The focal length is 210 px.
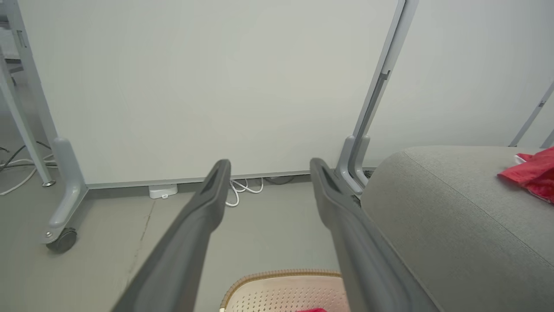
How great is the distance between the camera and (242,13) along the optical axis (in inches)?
21.11

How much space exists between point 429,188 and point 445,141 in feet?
2.454

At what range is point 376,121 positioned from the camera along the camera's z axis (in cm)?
85.7

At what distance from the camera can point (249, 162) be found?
30.73 inches

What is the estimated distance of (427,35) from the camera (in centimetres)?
70.7

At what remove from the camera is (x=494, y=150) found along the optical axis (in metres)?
0.610

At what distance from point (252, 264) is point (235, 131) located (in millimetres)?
403

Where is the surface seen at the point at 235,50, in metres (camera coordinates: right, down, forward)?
(-0.114, -0.273, 0.575)

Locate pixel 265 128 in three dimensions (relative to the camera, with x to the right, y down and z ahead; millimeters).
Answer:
(-38, -71, 728)

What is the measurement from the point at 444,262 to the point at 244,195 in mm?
622

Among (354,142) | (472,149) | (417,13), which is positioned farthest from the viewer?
(354,142)

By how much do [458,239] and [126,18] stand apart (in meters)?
0.855

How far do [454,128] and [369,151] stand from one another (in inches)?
17.99

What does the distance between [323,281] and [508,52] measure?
1170mm

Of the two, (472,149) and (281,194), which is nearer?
(472,149)

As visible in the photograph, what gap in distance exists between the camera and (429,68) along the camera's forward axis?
0.779m

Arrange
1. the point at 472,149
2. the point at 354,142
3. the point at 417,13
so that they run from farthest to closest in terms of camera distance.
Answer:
the point at 354,142
the point at 417,13
the point at 472,149

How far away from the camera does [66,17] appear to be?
1.440 ft

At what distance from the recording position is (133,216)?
66.1 centimetres

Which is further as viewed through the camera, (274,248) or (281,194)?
(281,194)

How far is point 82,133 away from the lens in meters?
0.570

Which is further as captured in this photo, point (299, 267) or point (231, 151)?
point (231, 151)

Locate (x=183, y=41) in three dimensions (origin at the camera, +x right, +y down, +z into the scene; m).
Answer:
(-0.238, -0.275, 0.530)
